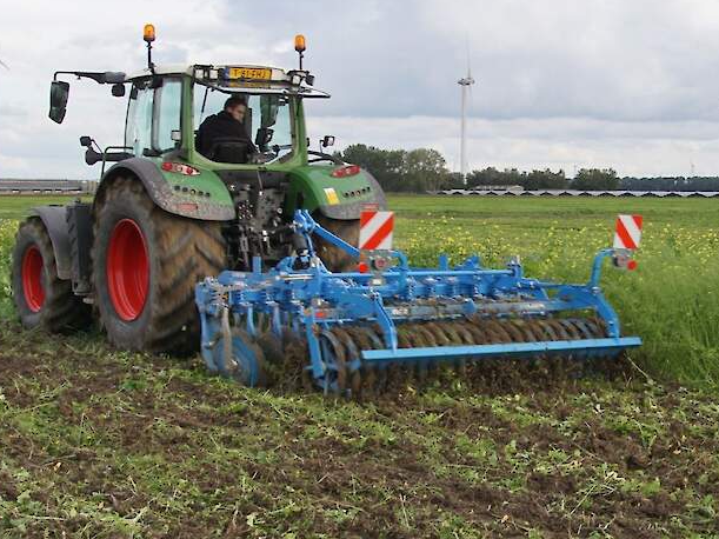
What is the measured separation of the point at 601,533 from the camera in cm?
484

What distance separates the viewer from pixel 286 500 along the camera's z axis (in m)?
5.22

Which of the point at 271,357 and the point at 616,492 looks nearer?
the point at 616,492

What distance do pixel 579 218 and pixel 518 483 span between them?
31.9m

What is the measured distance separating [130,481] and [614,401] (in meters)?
3.18

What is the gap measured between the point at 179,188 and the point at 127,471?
316 cm

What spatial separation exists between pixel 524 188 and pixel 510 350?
6630cm

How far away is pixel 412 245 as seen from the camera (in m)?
14.9

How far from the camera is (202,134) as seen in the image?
9340 mm

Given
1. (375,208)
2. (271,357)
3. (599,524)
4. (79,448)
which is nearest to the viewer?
(599,524)

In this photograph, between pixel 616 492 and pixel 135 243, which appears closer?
pixel 616 492

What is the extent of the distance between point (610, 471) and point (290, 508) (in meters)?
1.61

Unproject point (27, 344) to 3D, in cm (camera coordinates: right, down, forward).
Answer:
(-262, 59, 992)

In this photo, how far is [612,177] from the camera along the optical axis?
244ft

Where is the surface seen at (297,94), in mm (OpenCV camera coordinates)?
(-481, -1354, 9576)

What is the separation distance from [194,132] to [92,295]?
1.66m

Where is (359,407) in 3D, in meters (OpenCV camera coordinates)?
(0.00, 0.80, 7.10)

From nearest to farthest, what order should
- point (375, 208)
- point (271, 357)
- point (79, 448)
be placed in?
point (79, 448)
point (271, 357)
point (375, 208)

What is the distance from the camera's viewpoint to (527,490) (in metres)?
5.43

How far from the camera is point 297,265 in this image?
9.21m

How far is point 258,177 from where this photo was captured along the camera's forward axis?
9.21 metres

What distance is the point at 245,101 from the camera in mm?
9486
